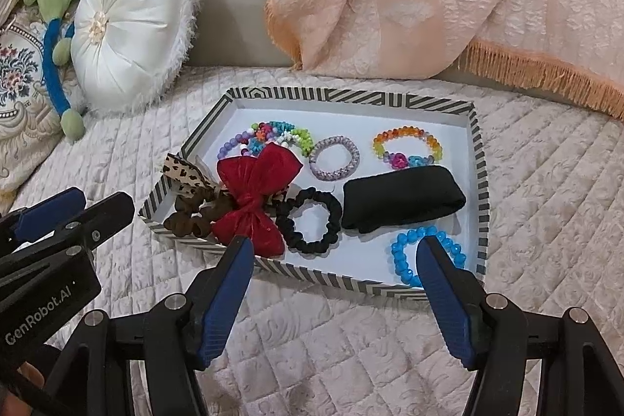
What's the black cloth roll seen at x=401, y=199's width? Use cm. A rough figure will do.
Roughly 5 centimetres.
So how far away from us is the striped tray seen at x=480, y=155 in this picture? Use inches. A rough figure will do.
About 11 inches from the camera.
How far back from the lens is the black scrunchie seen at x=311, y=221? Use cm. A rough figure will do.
Close to 28 centimetres.
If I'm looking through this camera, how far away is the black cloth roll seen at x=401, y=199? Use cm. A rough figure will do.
It's 25 centimetres away.
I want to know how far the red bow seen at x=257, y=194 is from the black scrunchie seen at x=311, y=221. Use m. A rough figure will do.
About 0.06 metres, straight-line.
